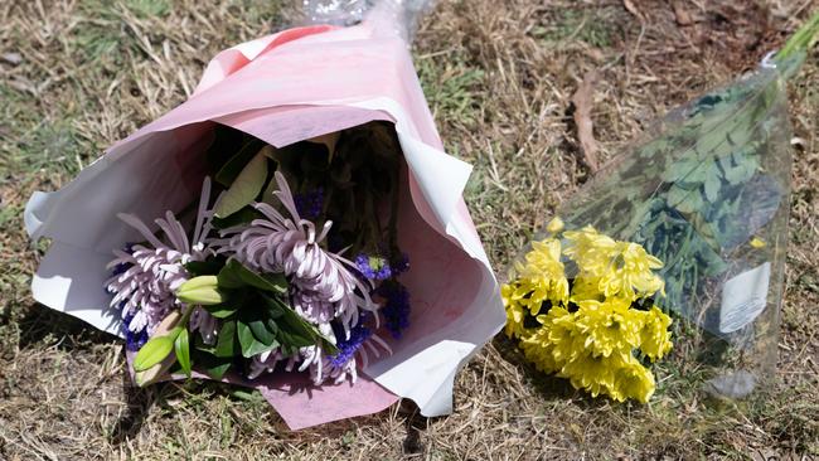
Taking depth into account, the bouquet of flowers at pixel (694, 231) and the lavender chrysanthemum at pixel (300, 262) are 0.4 m apart.
Taking depth into account, the yellow flower bouquet at pixel (589, 311) and the point at (547, 47) are 0.4 m apart.
Taking depth into account, the point at (213, 281) and the point at (301, 348) are 0.1 m apart.
From the lens, the lavender chrysanthemum at pixel (300, 262) is about 1.2 m away.
